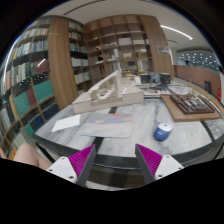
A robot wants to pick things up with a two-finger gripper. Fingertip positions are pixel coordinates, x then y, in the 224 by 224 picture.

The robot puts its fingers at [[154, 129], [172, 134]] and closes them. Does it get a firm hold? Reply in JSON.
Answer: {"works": true}

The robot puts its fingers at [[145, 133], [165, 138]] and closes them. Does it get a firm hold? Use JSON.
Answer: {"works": false, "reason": "finger_hits_object"}

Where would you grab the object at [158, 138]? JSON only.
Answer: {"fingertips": [[152, 131], [172, 134]]}

